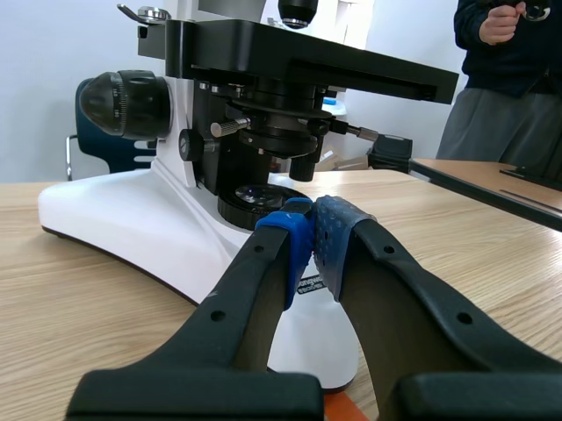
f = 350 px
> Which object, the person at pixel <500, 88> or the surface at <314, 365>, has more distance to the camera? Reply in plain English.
Out of the person at pixel <500, 88> and the surface at <314, 365>, the one further from the camera is the person at pixel <500, 88>.
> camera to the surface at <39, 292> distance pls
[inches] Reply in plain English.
The surface at <39, 292> sits 9.3 inches from the camera.
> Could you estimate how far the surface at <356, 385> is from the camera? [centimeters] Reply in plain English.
The camera is separated from the surface at <356, 385> by 20.3 centimeters.
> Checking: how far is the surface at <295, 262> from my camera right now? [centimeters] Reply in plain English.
Seen from the camera, the surface at <295, 262> lies at a depth of 11.1 centimeters.
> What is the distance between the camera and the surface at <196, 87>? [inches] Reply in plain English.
The surface at <196, 87> sits 9.5 inches from the camera.
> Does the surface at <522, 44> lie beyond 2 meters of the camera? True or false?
false
